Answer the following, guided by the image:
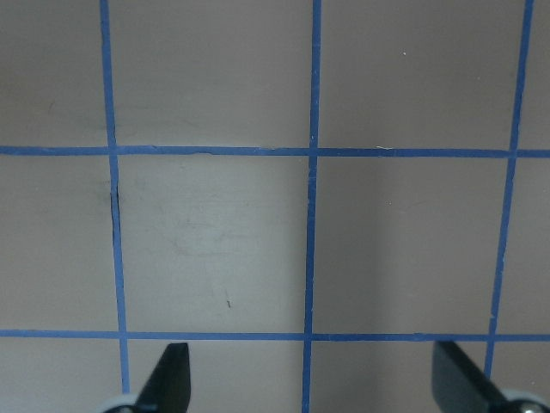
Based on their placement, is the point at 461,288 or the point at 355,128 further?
the point at 461,288

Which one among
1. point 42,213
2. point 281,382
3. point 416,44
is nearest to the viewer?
point 416,44

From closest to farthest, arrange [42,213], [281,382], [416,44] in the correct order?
[416,44]
[42,213]
[281,382]

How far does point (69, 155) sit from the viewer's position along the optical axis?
476 mm

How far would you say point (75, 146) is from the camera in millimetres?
475

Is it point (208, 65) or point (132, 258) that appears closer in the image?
point (208, 65)

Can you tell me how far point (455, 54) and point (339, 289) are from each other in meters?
0.312

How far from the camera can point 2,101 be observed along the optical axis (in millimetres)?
465

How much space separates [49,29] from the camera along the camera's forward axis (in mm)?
452

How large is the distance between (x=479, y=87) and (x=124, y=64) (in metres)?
0.416

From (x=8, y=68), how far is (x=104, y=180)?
166 millimetres

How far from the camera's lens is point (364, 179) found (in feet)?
1.585

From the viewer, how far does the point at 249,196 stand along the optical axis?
486 millimetres

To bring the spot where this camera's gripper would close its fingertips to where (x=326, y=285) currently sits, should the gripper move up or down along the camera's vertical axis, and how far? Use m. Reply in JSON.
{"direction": "down", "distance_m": 0.042}

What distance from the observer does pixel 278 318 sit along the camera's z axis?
1.682 ft

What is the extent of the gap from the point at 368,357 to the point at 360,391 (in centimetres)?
5.1

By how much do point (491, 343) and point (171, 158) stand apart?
1.556ft

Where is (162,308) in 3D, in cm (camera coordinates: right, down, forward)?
(-14.9, 13.2, 51.0)

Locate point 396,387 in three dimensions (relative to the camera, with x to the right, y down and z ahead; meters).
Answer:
(0.157, 0.242, 0.530)

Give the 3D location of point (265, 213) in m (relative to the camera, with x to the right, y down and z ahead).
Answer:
(-0.016, 0.010, 0.490)

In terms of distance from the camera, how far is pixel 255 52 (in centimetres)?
45.8

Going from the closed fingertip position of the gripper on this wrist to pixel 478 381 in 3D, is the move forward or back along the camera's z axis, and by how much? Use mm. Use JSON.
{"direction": "back", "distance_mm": 45}

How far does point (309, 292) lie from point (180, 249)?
17.2 centimetres

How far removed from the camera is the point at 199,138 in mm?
474

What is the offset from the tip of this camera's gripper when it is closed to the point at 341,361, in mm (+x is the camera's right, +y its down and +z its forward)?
(71, 147, 362)

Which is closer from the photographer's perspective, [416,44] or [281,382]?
[416,44]

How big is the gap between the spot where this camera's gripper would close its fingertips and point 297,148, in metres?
0.341
